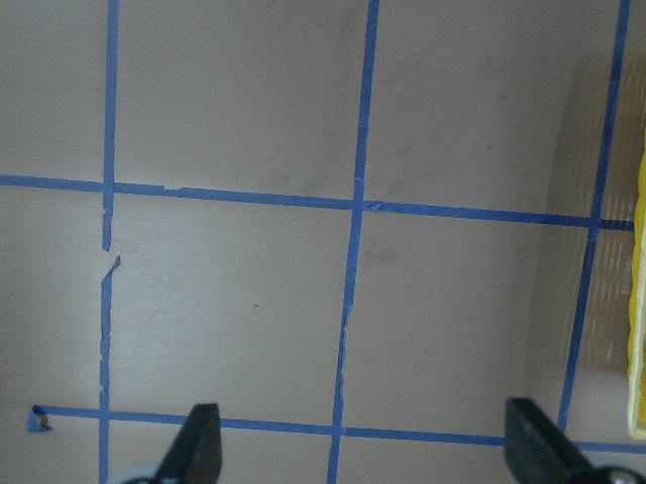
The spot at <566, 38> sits 44.1 centimeters from the camera.
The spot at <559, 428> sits 49.7 centimeters from the camera.
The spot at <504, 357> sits 48.5 centimeters from the camera.
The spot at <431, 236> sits 46.7 centimeters from the camera.
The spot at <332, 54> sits 44.1 centimeters from the camera.
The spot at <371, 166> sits 45.6 centimeters from the camera.
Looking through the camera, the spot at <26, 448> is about 49.7 centimeters away.
